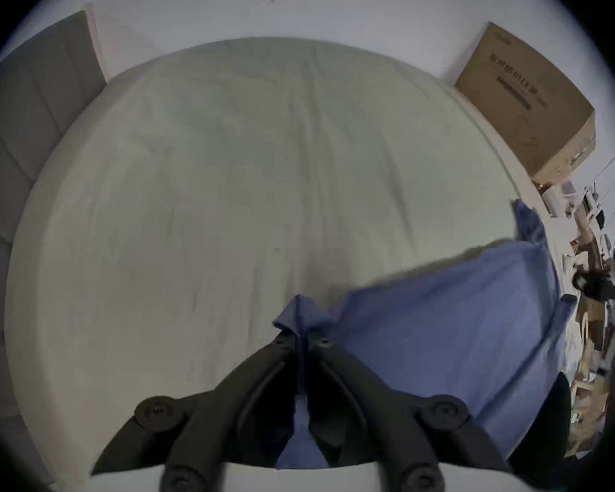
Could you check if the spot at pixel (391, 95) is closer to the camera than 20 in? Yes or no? Yes
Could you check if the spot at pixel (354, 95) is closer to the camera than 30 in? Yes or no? Yes
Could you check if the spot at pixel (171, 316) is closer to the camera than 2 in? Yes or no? No
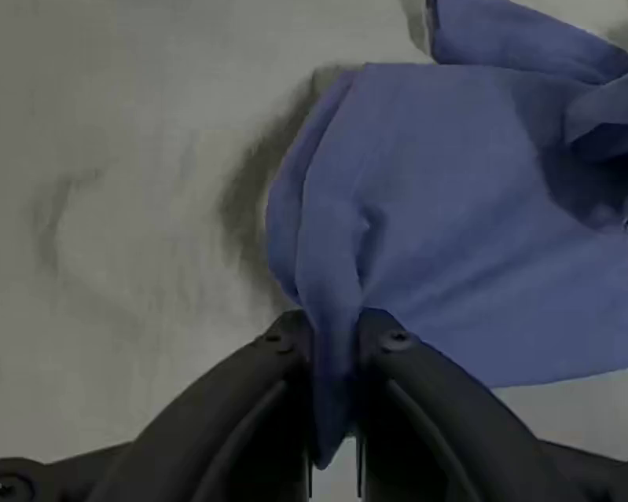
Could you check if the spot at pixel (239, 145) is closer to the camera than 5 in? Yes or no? No
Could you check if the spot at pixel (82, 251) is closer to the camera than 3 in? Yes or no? No
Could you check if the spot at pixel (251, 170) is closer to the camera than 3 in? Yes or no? No
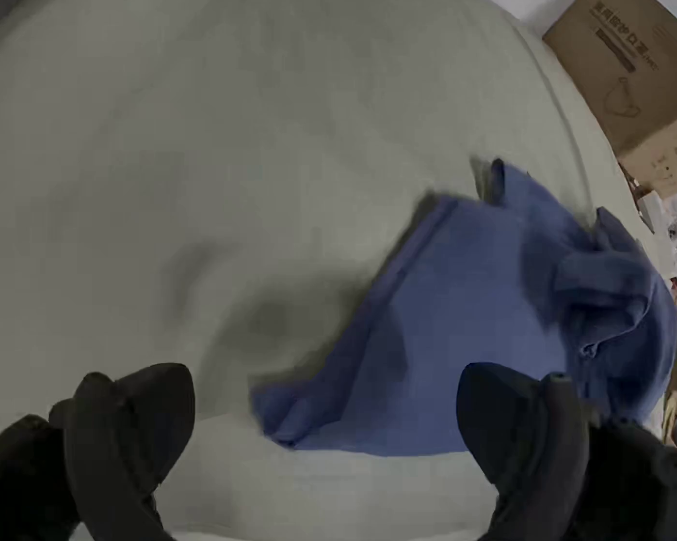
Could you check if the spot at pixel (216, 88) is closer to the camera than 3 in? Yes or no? No
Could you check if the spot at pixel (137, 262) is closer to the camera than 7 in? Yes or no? Yes
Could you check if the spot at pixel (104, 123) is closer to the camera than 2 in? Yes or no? No
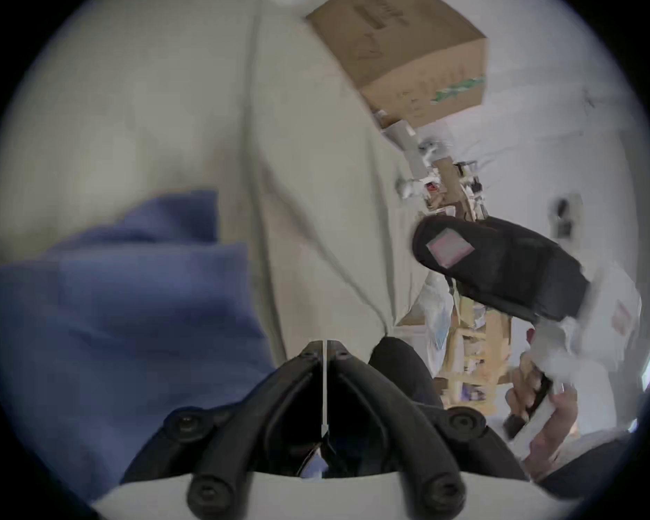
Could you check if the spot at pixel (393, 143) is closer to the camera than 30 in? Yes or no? Yes
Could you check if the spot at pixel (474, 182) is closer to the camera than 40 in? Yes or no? No
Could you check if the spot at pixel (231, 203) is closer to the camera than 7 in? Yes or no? Yes
